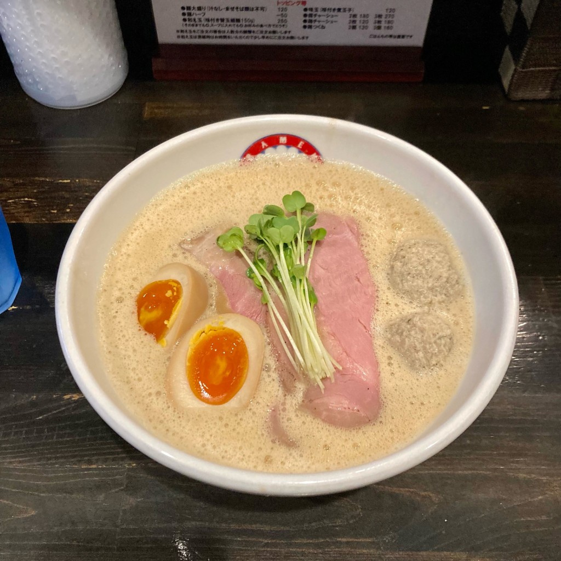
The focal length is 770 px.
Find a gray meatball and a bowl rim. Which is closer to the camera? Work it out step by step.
Gray meatball: at (424, 272), depth ≈ 36.9 cm
Bowl rim: at (260, 477), depth ≈ 30.1 cm
Comparison: 30.1 < 36.9
Answer: bowl rim
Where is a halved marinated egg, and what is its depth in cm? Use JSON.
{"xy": [216, 363], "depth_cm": 34.1}
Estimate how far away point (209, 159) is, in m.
0.411
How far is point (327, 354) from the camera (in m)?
0.350
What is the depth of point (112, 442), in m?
0.373
